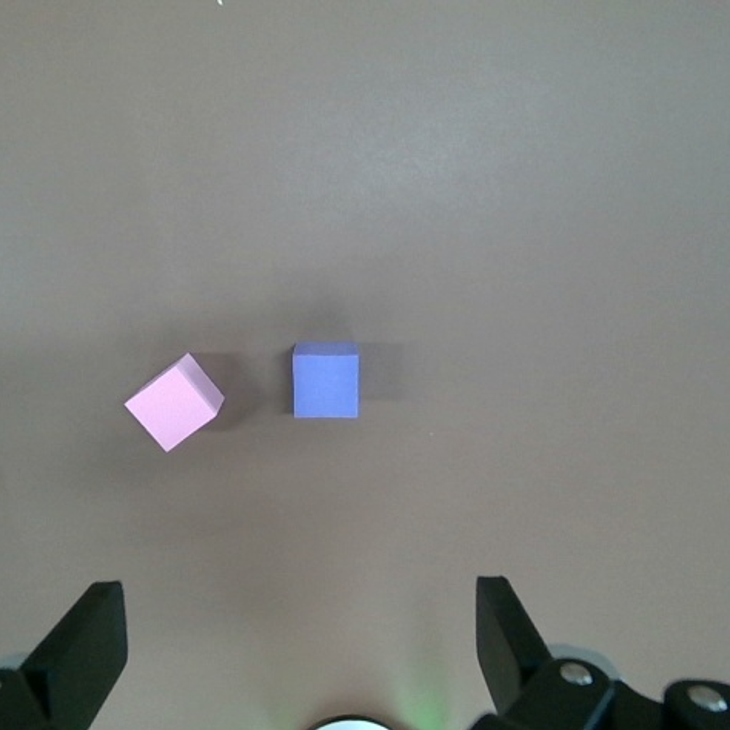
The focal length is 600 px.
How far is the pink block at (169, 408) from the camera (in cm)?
56.2
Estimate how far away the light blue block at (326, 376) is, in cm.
56.8
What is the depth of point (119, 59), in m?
0.531
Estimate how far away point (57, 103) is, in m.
0.538
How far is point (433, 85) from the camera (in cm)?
54.3
